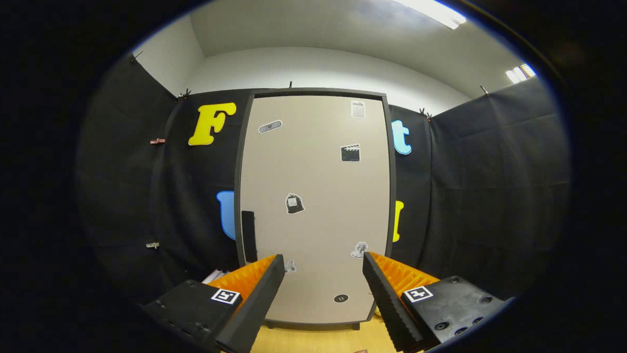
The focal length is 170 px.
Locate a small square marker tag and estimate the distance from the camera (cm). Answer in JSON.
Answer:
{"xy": [226, 296], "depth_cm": 6.1}

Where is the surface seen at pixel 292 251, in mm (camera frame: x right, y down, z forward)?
(-52, 204, 368)

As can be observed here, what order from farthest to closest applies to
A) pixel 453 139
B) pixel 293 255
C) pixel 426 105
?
pixel 426 105, pixel 453 139, pixel 293 255

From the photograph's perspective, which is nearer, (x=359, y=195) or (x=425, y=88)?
(x=359, y=195)

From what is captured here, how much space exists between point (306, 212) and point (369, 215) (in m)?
0.148

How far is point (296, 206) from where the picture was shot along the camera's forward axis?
38.0cm

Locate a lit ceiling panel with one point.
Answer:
(419,3)

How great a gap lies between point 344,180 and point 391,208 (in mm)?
138

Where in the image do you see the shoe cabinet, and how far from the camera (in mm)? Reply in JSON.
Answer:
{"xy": [315, 207], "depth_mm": 378}

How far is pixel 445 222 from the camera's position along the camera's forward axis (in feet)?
2.608

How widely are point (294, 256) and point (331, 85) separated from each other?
1.147 meters

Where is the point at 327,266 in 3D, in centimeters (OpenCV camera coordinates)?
(3.1, 25.1, 36.2)

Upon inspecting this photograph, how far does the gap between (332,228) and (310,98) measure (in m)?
0.379

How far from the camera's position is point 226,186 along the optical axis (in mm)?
822

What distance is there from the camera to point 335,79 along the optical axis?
102.5 centimetres

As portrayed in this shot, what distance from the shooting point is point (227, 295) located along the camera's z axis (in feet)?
0.202

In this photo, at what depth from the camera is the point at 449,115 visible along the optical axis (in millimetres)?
805

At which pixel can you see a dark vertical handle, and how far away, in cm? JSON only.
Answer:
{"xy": [248, 236], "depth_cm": 37.2}

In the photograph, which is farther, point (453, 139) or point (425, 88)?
point (425, 88)

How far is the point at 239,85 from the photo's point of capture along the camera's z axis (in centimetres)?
94.7

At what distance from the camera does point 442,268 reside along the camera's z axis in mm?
683
